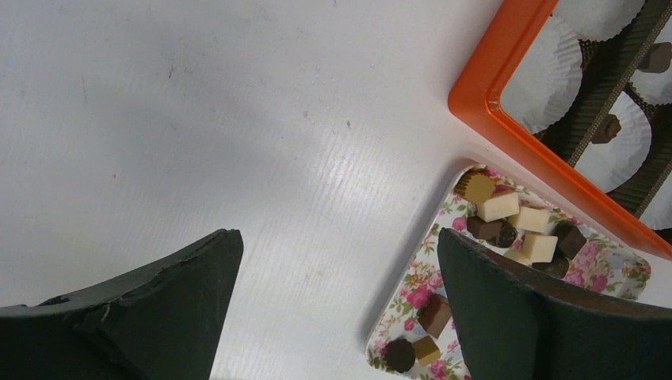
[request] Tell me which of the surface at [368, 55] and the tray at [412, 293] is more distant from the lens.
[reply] the tray at [412, 293]
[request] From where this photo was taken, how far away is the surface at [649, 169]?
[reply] roughly 12.8in
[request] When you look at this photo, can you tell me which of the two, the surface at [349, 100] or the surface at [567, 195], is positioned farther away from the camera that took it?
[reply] the surface at [567, 195]
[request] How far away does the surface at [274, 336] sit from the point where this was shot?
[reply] roughly 11.9in
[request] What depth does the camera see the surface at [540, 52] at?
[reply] roughly 11.5in
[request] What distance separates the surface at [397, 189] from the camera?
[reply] roughly 11.8in
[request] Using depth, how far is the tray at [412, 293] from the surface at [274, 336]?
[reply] roughly 5.2in
